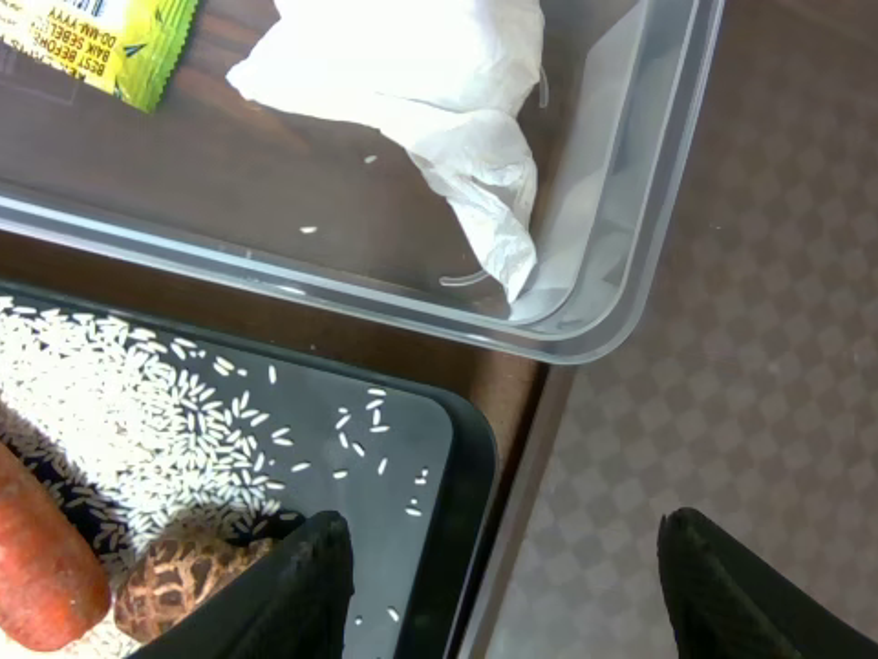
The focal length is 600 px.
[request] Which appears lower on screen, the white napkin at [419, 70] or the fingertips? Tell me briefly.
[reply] In the photo, the fingertips appear lower than the white napkin at [419, 70].
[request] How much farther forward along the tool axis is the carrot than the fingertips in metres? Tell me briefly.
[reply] 0.057 metres along the approach axis.
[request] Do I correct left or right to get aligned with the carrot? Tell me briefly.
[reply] Left.
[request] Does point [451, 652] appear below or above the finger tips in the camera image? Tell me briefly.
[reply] In the camera image, point [451, 652] is below the finger tips.
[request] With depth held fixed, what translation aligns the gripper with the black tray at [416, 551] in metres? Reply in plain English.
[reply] 0.034 metres left and 0.105 metres down in the gripper's own frame.
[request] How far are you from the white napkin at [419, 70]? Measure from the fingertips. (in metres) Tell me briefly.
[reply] The white napkin is 0.167 metres away.
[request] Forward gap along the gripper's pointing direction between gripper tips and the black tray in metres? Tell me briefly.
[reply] I'd say 0.097 metres.
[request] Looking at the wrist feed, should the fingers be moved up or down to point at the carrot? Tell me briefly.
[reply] That's a move down.
